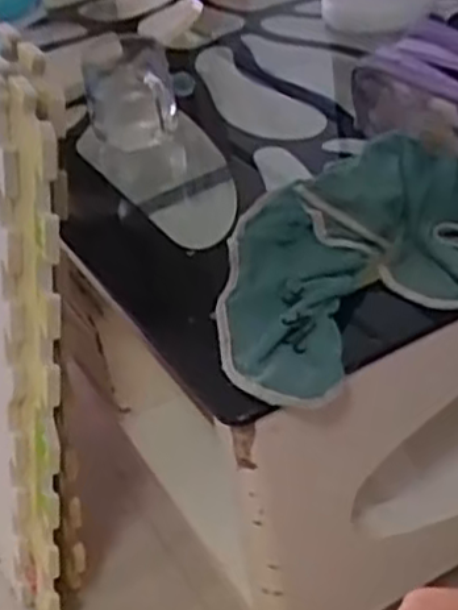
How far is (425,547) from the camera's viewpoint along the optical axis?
0.751 metres

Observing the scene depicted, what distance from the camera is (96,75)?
33.49 inches

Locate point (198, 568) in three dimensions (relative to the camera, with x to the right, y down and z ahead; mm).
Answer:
(-35, 298, 961)

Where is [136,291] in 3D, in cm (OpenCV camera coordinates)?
(-7.1, -0.9, 67.5)

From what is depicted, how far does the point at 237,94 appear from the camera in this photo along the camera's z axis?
0.973 m

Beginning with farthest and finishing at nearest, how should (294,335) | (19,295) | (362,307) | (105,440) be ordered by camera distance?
(105,440) → (19,295) → (362,307) → (294,335)

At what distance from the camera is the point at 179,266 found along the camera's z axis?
707mm

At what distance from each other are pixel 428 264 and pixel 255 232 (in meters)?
0.135

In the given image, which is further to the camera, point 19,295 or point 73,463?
point 73,463

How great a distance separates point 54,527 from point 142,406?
166 millimetres

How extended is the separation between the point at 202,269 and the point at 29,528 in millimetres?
362

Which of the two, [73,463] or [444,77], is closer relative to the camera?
[444,77]

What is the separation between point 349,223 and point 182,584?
49.8cm

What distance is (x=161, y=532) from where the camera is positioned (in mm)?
1011

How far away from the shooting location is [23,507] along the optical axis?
33.93 inches

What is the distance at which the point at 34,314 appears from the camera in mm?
756

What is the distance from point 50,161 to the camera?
0.663 m

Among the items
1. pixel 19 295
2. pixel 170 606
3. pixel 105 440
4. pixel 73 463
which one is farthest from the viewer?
pixel 105 440

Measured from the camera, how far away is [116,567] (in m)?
0.974

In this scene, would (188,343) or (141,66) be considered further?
(141,66)

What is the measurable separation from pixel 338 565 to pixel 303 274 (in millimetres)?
241

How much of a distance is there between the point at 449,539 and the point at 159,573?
36.3 cm

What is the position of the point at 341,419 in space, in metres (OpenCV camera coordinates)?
(0.078, 0.080, 0.598)
